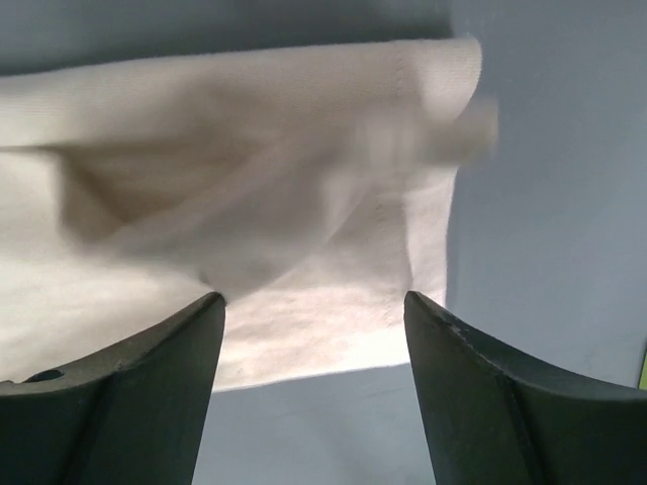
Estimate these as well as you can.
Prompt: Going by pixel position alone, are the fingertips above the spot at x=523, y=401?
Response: Yes.

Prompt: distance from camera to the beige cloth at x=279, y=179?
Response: The depth of the beige cloth is 13.0 cm.

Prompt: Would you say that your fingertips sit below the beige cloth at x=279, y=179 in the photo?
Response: Yes.

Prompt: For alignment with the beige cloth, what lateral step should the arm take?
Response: The lateral move that lines the hand up with the beige cloth is 1.1 cm left.

